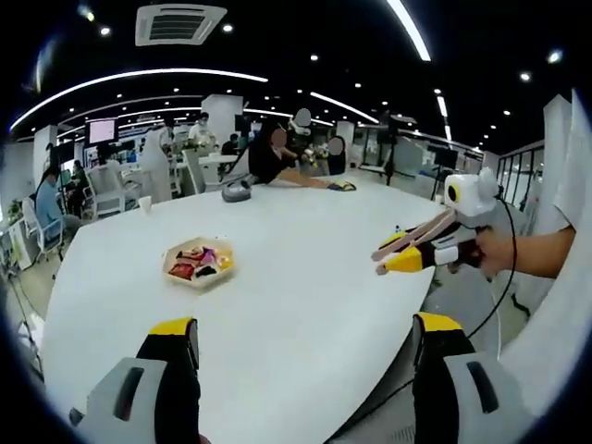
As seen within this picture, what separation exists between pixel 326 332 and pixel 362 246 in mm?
272

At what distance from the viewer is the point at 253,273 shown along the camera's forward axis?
1.255 feet

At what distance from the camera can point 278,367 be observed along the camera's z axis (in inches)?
8.63

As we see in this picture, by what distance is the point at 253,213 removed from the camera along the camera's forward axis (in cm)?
60.5

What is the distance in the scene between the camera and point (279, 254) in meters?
0.44

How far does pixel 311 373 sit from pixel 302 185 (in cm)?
78.3

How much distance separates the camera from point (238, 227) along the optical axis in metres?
0.53

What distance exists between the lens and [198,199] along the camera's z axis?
0.68 m

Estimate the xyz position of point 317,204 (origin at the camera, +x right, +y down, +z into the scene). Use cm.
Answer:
(5.7, -7.9, 70.3)

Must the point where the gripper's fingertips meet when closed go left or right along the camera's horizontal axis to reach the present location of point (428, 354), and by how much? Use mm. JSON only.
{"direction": "right", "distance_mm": 59}

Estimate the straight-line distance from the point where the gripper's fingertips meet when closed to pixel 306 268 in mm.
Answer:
287

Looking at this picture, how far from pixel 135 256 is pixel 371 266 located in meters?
0.59

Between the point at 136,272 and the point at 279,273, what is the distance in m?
0.34

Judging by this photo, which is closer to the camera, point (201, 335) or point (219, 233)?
point (201, 335)

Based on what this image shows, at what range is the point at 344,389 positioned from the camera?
0.626 ft

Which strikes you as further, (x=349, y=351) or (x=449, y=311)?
(x=449, y=311)

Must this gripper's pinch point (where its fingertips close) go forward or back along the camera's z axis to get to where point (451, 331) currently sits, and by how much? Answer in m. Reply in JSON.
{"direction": "back", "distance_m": 0.058}

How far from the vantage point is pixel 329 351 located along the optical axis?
0.808ft

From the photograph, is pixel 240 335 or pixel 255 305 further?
pixel 255 305

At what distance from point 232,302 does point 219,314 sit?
36mm

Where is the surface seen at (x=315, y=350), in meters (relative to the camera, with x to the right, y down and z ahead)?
(0.021, 0.182, 0.248)

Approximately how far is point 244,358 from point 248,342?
28mm

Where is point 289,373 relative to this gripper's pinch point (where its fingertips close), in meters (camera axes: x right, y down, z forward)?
(-0.014, 0.149, 0.088)

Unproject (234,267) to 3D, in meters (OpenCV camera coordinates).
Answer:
(-0.141, 0.086, 0.389)

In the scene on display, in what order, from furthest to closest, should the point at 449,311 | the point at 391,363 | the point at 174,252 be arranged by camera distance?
the point at 174,252, the point at 449,311, the point at 391,363

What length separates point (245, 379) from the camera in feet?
0.64

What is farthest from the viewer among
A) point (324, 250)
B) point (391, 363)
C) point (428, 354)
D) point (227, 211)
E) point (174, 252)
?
point (227, 211)
